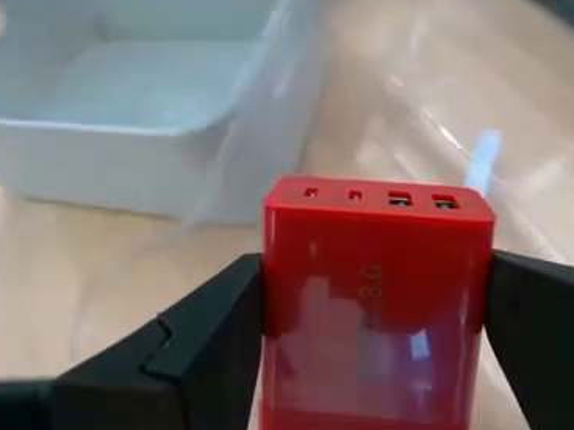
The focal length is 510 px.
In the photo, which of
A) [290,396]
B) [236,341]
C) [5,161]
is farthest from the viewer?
[5,161]

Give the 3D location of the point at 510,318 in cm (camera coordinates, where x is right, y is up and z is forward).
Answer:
(4.1, -1.9, 9.0)

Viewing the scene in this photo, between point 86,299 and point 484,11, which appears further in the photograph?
point 484,11

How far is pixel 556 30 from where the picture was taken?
256mm

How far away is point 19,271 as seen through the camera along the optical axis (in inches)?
10.80

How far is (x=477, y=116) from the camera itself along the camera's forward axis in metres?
0.243

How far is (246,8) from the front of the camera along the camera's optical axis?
29.0cm

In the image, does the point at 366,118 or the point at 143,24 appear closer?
the point at 366,118

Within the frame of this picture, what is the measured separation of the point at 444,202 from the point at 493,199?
0.132 meters

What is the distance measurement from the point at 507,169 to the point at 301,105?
101 millimetres

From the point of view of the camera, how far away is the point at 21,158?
232 millimetres

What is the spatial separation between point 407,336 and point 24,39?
0.307m

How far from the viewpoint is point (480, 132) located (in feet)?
0.781

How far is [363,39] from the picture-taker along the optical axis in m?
0.291

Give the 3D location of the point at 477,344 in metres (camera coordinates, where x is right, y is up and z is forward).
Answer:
(0.038, -0.026, 0.100)

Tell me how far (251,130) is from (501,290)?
12.7 centimetres

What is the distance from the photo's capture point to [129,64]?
332 mm

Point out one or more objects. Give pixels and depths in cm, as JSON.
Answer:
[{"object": "white bin", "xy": [99, 88], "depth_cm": 32.8}, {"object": "red block", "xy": [373, 313], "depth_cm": 10.0}]
